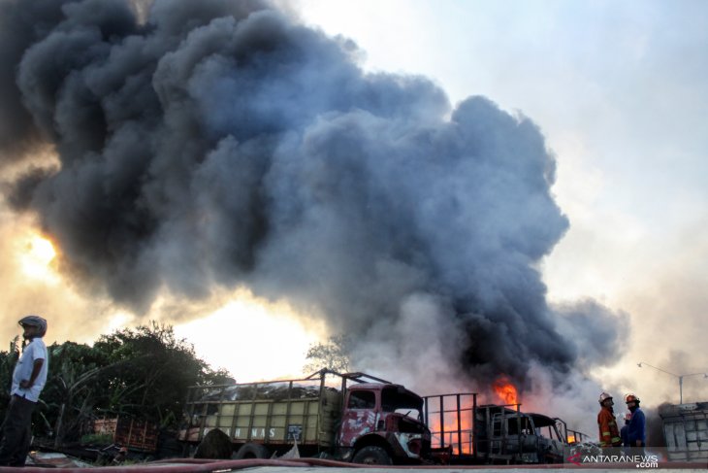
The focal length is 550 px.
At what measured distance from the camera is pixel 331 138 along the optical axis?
31.7 metres

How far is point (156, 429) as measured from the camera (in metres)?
22.0

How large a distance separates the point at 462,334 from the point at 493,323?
1728 millimetres

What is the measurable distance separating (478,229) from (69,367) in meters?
20.3

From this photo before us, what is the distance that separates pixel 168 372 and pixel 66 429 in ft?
28.0

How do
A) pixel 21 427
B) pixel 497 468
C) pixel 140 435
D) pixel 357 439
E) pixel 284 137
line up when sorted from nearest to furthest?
pixel 497 468
pixel 21 427
pixel 357 439
pixel 140 435
pixel 284 137

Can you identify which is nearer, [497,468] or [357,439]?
[497,468]

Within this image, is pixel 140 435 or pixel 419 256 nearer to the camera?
pixel 140 435

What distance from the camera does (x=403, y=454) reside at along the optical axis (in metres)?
12.1

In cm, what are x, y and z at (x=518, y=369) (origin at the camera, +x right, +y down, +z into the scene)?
(729, 589, 2434)

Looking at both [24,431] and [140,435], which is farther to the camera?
[140,435]

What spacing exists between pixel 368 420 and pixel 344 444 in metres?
0.80

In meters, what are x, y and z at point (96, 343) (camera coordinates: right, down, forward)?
(-14.83, 6.15, 31.61)

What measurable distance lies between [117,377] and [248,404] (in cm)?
1242

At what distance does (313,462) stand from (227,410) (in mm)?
10362

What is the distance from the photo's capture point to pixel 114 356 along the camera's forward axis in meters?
28.1

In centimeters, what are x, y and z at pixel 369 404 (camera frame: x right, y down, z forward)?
(36, 407, 1332)

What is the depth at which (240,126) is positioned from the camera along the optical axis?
36.6 m

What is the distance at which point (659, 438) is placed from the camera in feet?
72.2

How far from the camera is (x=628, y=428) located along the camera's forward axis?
25.8 ft

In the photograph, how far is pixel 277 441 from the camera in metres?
13.8

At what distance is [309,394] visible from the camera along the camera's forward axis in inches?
543

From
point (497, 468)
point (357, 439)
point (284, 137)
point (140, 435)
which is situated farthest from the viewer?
point (284, 137)
